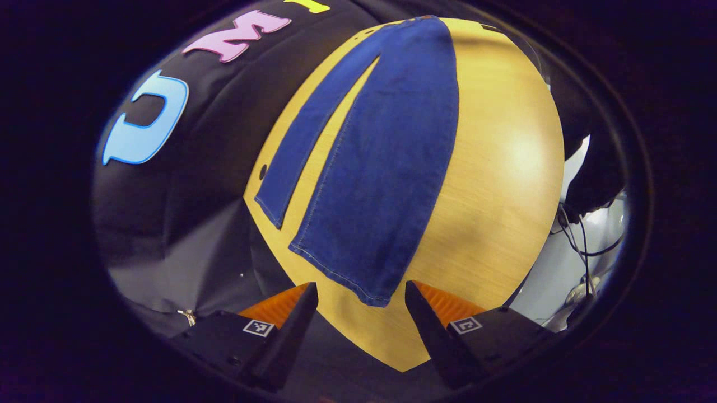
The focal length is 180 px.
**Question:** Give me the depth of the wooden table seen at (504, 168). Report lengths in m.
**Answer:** Around 0.124 m.

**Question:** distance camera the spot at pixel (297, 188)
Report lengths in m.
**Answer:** Around 0.325 m.

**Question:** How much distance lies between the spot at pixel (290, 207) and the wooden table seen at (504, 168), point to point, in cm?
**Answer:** Around 33.6 cm, point to point.

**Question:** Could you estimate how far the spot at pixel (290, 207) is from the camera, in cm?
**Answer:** Close to 32.5 cm.

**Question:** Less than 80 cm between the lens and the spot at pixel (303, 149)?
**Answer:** yes

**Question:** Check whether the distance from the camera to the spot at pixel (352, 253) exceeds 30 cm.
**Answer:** no

